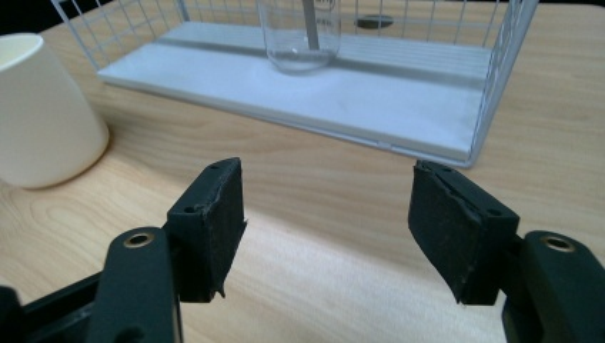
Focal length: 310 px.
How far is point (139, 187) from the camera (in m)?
0.234
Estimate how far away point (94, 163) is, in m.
0.261
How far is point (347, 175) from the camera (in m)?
0.218
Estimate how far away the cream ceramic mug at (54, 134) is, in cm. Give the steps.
True size ≈ 9.5 cm
Endpoints: (54, 56), (54, 183)
Size in pixels = 183 − 56 = 127 px
Distance from the camera = focal length × true size ÷ size in pixels = 310 × 9.5 ÷ 127 = 23.2 cm
